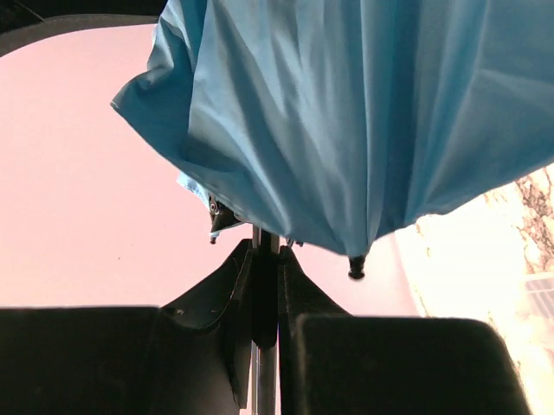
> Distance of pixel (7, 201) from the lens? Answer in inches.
22
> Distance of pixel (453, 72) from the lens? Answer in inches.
4
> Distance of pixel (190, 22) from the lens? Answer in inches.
5
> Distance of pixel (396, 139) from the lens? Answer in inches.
4
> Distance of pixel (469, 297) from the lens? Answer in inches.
19
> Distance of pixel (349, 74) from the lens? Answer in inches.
4
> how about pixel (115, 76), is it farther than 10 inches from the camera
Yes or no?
yes
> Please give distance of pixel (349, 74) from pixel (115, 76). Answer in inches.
24
